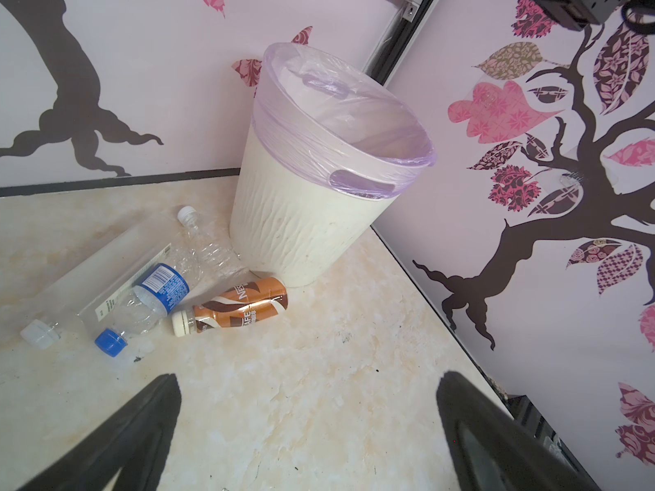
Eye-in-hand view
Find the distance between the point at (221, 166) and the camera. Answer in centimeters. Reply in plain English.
The depth is 63.7 cm.

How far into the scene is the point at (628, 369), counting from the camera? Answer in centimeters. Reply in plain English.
52.2 cm.

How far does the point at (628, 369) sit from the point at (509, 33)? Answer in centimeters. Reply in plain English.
Around 59.4 cm.

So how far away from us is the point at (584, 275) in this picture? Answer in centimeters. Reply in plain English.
That's 53.1 cm.

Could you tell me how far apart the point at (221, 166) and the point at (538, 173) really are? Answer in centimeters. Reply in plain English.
They're about 65.8 cm apart.

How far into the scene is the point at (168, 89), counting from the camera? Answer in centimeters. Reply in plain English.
Depth: 44.6 cm.

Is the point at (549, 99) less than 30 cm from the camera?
No.

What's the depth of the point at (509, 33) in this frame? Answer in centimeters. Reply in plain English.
It's 51.8 cm away.

